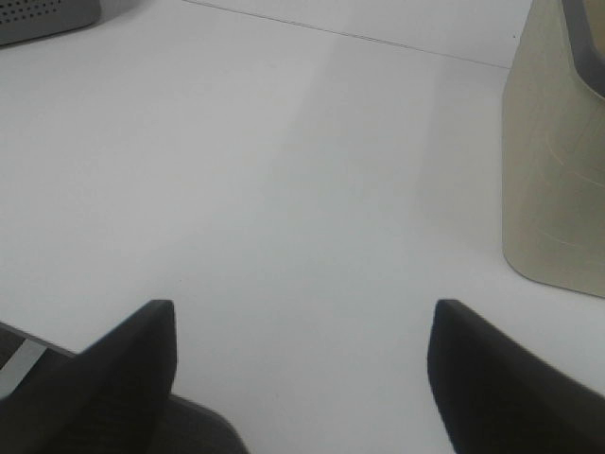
> Left or right: where is the grey strip at [24, 364] relative to the jaws?
Left.
> In the camera's picture, would you move the gripper up or down to point at the grey strip at [24, 364]?
Down.
> Ignoring left-right and up-down, how far ahead of the fingers along the approach axis is the grey strip at [24, 364] (cm)?
19.6 centimeters.
